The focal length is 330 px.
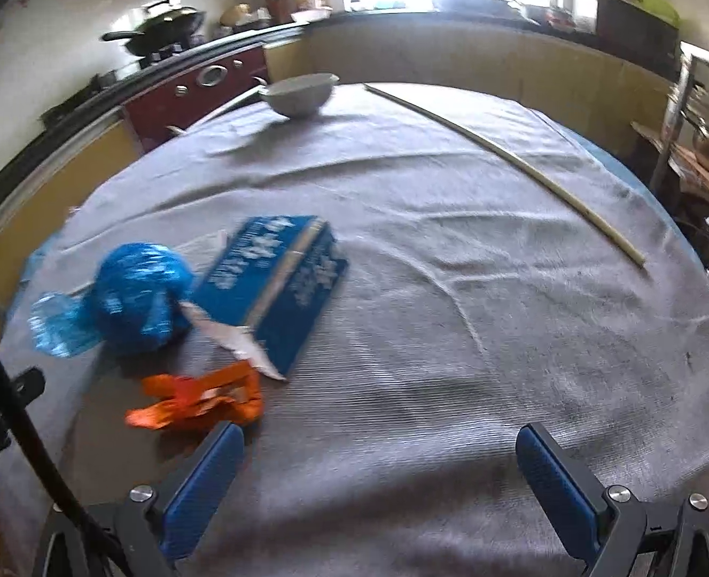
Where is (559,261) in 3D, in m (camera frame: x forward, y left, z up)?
(0.199, -0.143, 0.023)

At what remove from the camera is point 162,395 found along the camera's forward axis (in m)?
0.146

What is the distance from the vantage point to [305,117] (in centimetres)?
45.3

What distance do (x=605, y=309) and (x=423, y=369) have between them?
0.130 meters

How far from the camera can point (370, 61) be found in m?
1.122

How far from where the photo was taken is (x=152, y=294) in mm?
160

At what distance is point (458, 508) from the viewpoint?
11.2 centimetres

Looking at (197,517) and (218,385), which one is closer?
(197,517)

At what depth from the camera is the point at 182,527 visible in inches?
2.29

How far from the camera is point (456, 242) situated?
0.726 feet

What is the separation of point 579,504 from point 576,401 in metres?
0.098

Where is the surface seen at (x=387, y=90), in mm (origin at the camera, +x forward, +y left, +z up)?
(523, -53, 366)

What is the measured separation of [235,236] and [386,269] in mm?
98

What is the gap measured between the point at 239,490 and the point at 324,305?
0.113 m

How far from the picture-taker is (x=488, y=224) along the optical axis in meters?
0.231

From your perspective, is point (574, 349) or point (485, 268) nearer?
point (574, 349)

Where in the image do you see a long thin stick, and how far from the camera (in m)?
(521, 163), 0.288 m

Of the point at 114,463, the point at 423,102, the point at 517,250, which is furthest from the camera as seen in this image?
the point at 423,102
